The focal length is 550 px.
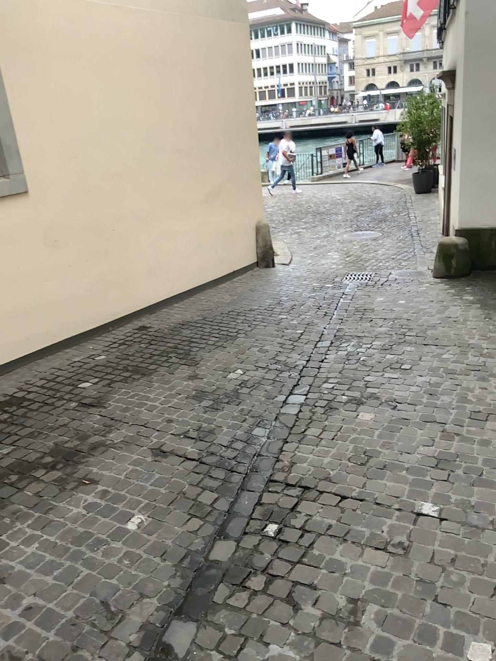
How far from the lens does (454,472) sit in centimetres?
281

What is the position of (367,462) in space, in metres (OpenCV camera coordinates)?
(0.65, 0.76, 3.00)

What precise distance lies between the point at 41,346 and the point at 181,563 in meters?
3.16

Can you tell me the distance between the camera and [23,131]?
15.3 feet

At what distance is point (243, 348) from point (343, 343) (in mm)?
898

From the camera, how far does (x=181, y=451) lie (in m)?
3.28

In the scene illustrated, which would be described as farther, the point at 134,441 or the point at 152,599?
the point at 134,441

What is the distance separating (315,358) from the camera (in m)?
4.61

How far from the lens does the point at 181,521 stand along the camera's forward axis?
264cm

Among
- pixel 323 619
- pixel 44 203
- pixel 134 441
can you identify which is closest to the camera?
pixel 323 619

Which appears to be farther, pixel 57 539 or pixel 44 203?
pixel 44 203

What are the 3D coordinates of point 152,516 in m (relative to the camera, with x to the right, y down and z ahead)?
(-0.46, 0.94, 2.69)

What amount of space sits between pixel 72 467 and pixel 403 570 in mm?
1887

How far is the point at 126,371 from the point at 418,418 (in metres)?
2.36

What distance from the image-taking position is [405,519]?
251 centimetres

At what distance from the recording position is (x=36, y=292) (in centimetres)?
484

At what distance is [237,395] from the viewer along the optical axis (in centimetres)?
404

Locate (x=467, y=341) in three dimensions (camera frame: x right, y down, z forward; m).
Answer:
(1.89, 0.15, 4.73)

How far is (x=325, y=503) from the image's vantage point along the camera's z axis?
2688 millimetres

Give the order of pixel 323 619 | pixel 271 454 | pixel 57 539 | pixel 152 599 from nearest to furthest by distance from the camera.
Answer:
pixel 323 619
pixel 152 599
pixel 57 539
pixel 271 454

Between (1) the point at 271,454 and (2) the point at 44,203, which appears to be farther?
(2) the point at 44,203

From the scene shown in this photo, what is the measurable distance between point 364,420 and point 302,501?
0.92 metres

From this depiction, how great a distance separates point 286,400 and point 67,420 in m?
1.51
